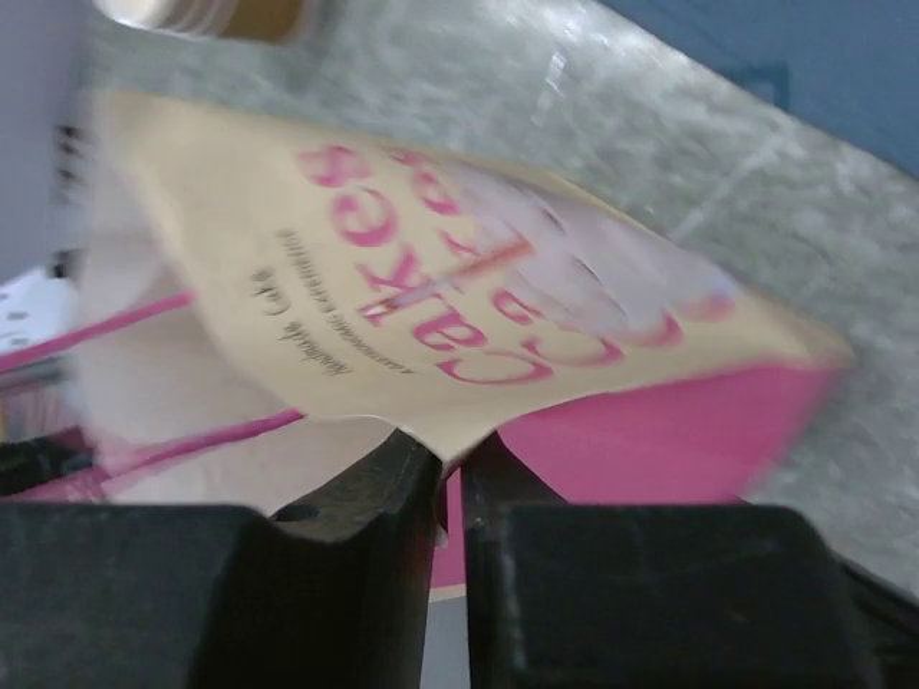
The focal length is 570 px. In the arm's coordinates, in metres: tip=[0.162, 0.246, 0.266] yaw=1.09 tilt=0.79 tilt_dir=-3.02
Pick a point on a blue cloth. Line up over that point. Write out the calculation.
Blue cloth: at (834, 61)
Where the gripper would land: (661, 284)
Offset right in the picture ≈ 0.080 m
Offset up in the picture ≈ 0.124 m
Picture right, in the arm's axes = (cos(yaw), sin(yaw)) = (cos(1.09), sin(1.09)) = (0.462, 0.887)
Picture up, in the arm's axes = (-sin(yaw), cos(yaw)) = (-0.887, 0.462)
Move = offset right × picture right + offset up × picture up = 0.080 × (0.462, 0.887) + 0.124 × (-0.887, 0.462) = (-0.073, 0.128) m
Goal = tip + move = (0.162, 0.246) + (-0.073, 0.128) = (0.089, 0.374) m
Distance to move = √((-0.073)² + 0.128²) = 0.147 m
Lined up to begin with (within 0.02 m)? 0.147 ≥ 0.02, so no
